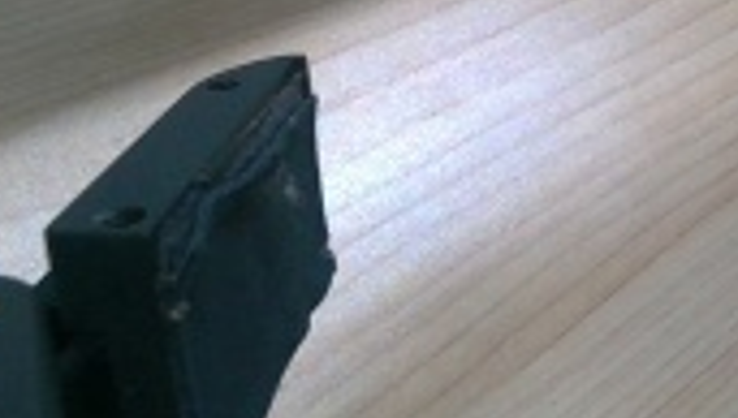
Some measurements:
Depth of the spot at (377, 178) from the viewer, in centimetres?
19.6
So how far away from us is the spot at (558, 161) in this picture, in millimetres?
207
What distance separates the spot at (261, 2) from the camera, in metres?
0.206
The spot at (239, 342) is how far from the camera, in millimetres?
88
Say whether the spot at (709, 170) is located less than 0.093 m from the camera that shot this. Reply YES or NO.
NO
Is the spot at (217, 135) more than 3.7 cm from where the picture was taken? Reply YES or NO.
YES
